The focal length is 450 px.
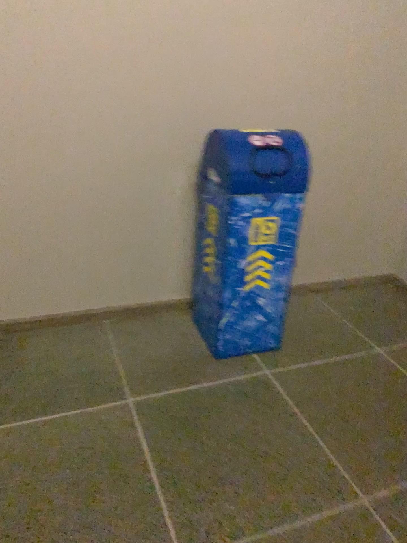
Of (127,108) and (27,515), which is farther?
(127,108)

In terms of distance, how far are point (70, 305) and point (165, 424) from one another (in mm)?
940

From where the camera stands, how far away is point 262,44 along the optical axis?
2.22 metres

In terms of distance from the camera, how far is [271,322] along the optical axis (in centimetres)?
231

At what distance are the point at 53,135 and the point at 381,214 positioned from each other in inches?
82.8

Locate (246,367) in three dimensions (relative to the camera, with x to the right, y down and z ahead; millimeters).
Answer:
(213, 498, 2223)

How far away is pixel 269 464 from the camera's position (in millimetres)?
1698

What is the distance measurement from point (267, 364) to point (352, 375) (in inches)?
16.3

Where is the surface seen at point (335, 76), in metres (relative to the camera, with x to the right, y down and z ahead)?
(0.71, -1.02, 2.44)

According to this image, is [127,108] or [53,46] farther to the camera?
[127,108]

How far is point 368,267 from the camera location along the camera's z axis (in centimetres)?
314

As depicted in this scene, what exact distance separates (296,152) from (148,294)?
1159 millimetres

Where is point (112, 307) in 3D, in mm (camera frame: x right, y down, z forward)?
(-509, 237, 2549)

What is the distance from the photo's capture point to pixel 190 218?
2461mm

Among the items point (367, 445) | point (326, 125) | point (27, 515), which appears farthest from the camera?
point (326, 125)

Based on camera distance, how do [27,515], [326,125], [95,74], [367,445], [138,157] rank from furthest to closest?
1. [326,125]
2. [138,157]
3. [95,74]
4. [367,445]
5. [27,515]

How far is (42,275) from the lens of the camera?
2.33m

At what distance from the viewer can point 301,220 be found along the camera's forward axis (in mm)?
2783

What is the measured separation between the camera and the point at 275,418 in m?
1.92

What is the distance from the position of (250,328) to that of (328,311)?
728mm

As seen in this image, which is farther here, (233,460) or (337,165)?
(337,165)

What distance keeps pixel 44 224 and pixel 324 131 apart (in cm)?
161

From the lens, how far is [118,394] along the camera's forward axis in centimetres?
198
